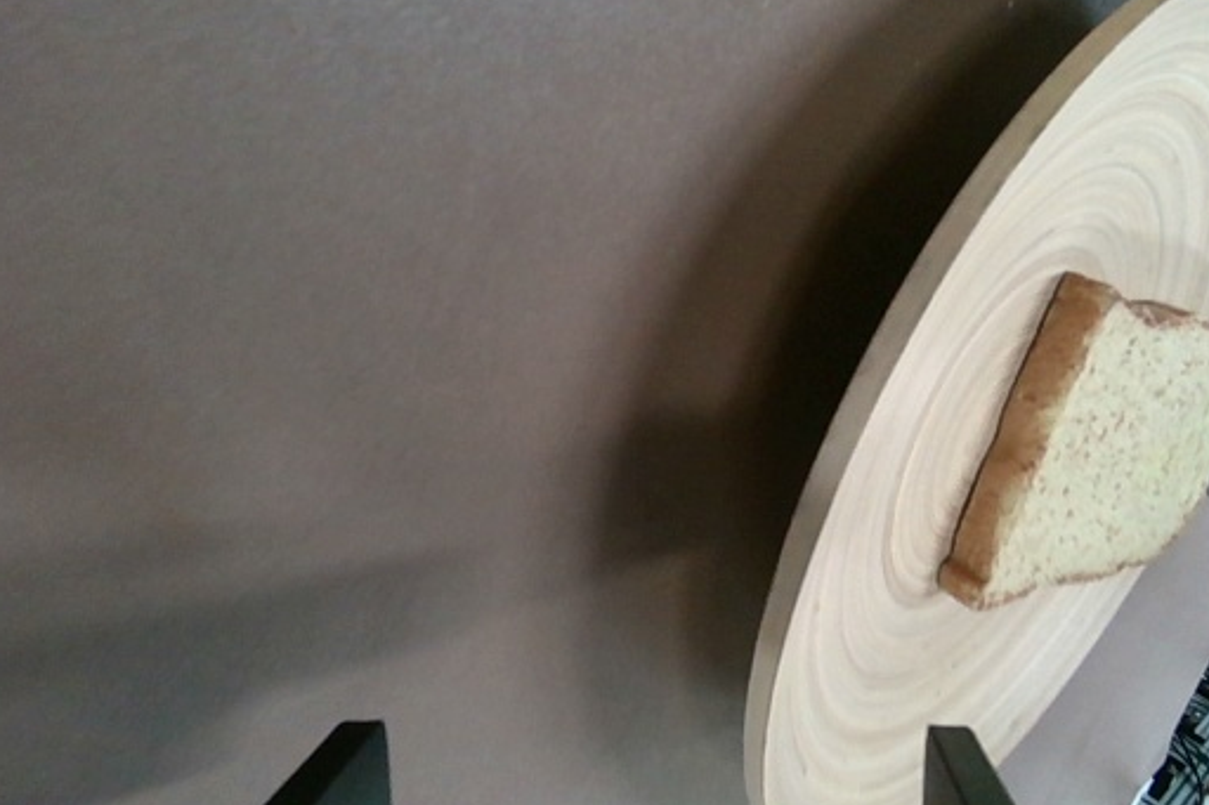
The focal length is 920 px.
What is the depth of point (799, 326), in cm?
22.5
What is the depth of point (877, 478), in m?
0.247
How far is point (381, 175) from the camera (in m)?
0.133
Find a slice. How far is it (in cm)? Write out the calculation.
Pixel: (1122, 409)
Edges: (1055, 583), (1163, 306)
Apparent size = sqrt((1163 - 1055)^2 + (583 - 306)^2) = 297 px
Actual size: about 10.7 cm
Depth = focal length * actual size / apparent size = 920 * 10.7 / 297 = 33.1 cm
